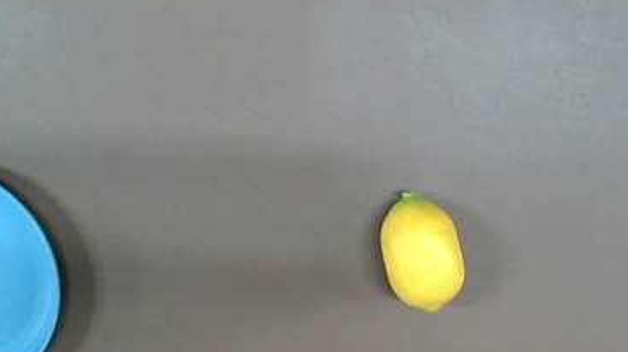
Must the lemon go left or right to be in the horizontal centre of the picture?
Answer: left
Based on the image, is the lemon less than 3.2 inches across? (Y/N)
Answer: Y
